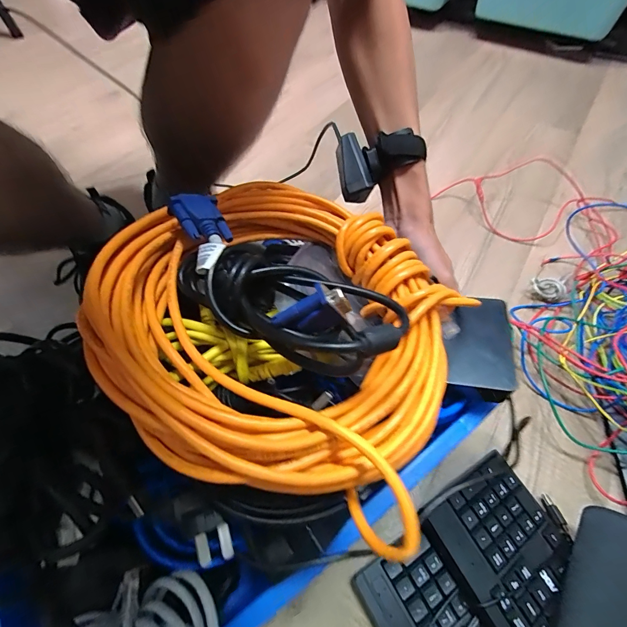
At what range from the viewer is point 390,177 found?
359 mm

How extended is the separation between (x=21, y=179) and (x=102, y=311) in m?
0.186

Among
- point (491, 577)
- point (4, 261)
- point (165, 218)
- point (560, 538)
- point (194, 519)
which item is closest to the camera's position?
point (194, 519)

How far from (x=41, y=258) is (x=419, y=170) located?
0.599 meters

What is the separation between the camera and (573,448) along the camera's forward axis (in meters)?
0.416

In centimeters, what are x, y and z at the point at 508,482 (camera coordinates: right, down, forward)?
(22.1, 19.1, 37.6)

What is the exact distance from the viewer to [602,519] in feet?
1.080

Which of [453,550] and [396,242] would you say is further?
[453,550]

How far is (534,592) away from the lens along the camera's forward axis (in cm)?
31.6

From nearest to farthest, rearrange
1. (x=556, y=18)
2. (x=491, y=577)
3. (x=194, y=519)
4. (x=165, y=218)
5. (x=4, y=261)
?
1. (x=194, y=519)
2. (x=165, y=218)
3. (x=491, y=577)
4. (x=4, y=261)
5. (x=556, y=18)

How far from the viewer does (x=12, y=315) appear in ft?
1.691

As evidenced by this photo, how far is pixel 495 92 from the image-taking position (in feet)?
2.966

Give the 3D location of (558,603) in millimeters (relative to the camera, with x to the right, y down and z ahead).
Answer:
(229, 272, 312)

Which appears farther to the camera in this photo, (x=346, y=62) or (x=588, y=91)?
(x=588, y=91)

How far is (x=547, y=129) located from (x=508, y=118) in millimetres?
96

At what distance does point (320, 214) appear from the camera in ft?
0.902

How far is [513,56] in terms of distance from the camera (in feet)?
3.294

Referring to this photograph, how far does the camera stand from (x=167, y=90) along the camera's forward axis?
0.286m

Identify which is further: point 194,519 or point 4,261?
point 4,261

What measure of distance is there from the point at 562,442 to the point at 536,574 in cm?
16.4

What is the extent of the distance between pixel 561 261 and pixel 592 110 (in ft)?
1.839

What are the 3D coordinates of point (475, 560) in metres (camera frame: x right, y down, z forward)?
(0.157, 0.238, 0.322)

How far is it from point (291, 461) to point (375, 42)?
39.0 centimetres
